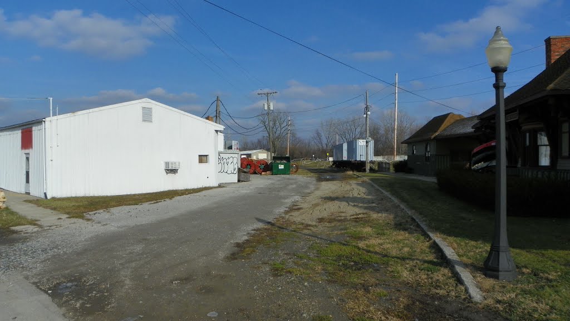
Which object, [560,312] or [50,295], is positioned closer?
[560,312]

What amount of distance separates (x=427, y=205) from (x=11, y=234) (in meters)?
12.2

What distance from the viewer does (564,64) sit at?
12.2 metres

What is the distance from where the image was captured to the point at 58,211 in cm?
1374

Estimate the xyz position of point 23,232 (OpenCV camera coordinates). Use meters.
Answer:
(-6.67, 1.83, 10.12)

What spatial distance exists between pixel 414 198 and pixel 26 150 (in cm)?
1791

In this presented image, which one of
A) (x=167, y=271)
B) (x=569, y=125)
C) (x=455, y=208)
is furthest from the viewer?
(x=455, y=208)

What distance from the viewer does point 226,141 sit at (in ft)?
149

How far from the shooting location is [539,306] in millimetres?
4609

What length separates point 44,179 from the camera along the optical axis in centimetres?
1720

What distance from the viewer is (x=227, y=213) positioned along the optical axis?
13.2m

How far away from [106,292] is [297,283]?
262 centimetres

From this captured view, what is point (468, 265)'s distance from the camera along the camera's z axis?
6246 mm

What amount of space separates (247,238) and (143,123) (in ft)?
44.1

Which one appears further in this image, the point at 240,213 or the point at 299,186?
the point at 299,186

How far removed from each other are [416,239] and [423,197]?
793 centimetres

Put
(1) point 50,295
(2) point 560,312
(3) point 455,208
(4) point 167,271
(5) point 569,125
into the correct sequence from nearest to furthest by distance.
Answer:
(2) point 560,312 → (1) point 50,295 → (4) point 167,271 → (5) point 569,125 → (3) point 455,208

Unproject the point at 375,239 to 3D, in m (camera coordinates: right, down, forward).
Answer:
(1.94, 1.70, 8.52)

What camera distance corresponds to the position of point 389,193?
17.8m

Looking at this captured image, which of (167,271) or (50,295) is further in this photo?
(167,271)

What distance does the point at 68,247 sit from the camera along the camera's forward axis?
816 centimetres

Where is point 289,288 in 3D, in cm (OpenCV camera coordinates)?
(6, 176, 545)

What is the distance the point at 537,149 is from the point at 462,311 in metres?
10.7
